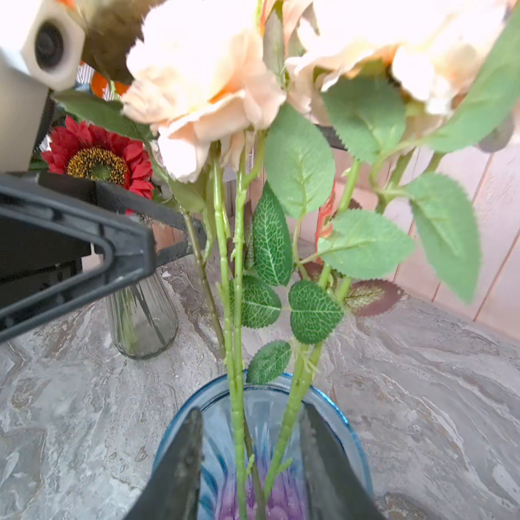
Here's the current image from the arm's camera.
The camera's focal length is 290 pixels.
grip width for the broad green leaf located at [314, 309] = 27 millimeters
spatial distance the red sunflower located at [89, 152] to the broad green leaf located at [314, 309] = 252 millimeters
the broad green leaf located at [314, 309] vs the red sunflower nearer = the broad green leaf
